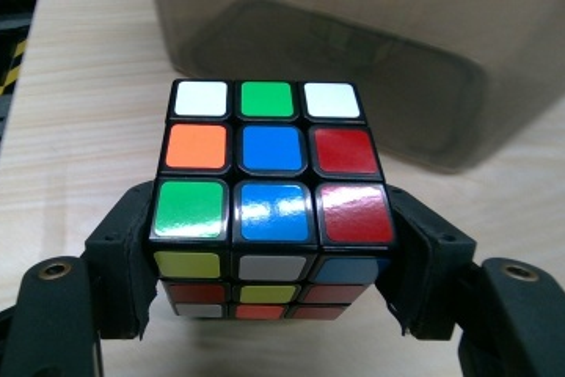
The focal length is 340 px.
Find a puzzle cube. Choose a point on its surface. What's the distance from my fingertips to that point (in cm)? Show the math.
Where the fingertips would meet: at (264, 211), depth ≈ 11.4 cm
Puzzle cube: at (270, 241), depth ≈ 7.0 cm
Forward = object depth − fingertip depth = 7.0 − 11.4 = -4.4 cm
Right of the fingertips ≈ -0.2 cm
Down from the fingertips ≈ 0.3 cm
Total distance = √(forward² + right² + down²) = √((-4.4)² + (-0.2)² + 0.3²) = 4.4 cm
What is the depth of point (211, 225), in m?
0.071
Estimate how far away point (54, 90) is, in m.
0.206
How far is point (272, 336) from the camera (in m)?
0.128
